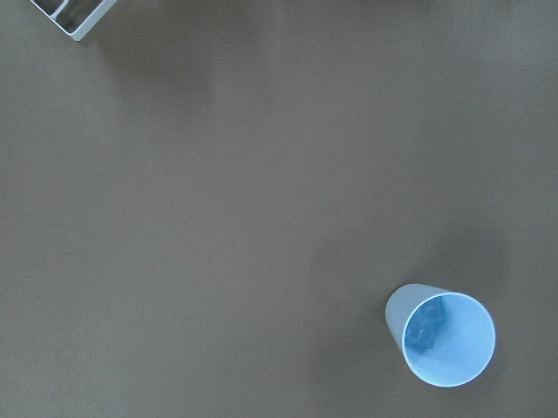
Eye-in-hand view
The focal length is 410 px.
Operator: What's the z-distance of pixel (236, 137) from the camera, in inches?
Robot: about 15.6 in
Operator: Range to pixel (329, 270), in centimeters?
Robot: about 40.2 cm
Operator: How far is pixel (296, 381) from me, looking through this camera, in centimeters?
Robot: about 40.2 cm
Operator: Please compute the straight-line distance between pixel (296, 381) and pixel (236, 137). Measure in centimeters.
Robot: about 24.9 cm
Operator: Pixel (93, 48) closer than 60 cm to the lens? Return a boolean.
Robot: true
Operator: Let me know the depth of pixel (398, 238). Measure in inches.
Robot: about 15.9 in
